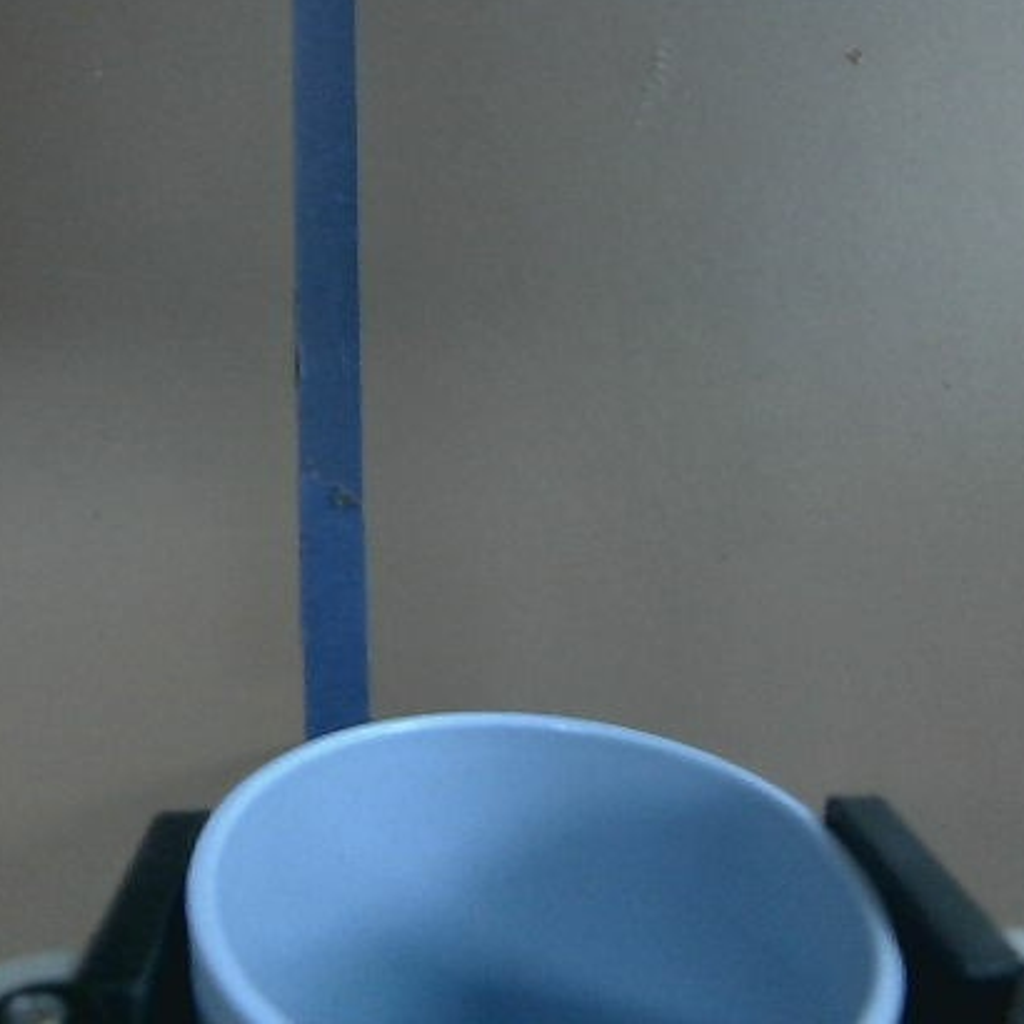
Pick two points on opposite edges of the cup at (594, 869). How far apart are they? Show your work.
True span ≈ 7.8 cm
Endpoints: (191, 869), (855, 869)
Span in pixels = 855 − 191 = 664 px
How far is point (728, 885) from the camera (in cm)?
14.8
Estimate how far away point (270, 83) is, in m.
0.180
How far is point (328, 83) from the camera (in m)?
0.182
